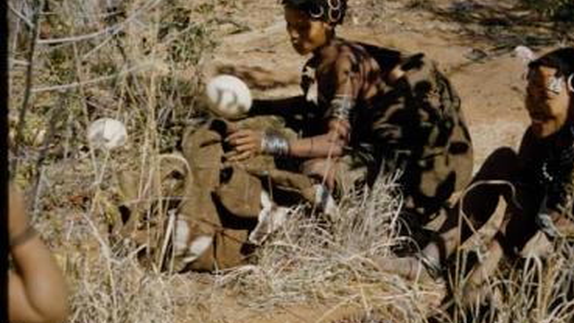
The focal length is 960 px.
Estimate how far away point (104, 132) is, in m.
3.477
